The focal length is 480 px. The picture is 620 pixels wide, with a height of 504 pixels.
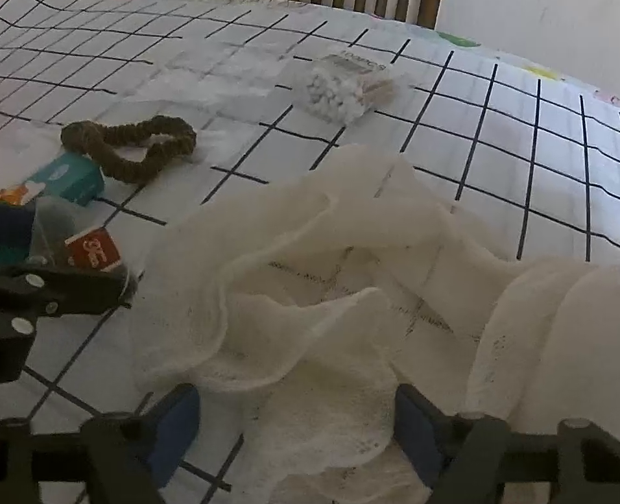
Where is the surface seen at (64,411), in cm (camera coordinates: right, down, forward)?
(-9.1, 5.8, 15.5)

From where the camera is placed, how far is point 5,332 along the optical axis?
0.101 meters

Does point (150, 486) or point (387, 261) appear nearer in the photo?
point (150, 486)

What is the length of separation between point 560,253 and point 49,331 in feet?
0.788

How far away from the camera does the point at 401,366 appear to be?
0.568ft

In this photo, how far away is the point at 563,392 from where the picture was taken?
0.390 feet

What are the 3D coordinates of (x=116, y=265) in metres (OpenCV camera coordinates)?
(-0.078, 0.005, 0.183)

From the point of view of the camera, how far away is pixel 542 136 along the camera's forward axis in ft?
0.952

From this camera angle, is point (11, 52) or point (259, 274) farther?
point (11, 52)

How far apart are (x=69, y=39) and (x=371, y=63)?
0.955 feet

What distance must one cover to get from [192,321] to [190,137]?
5.12 inches

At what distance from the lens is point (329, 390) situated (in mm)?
147

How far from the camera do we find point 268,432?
0.139m

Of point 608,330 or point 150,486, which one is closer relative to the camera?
point 150,486

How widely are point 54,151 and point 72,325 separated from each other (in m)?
0.106

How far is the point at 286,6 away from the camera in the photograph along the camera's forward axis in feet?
1.401

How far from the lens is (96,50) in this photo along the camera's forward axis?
1.191 ft
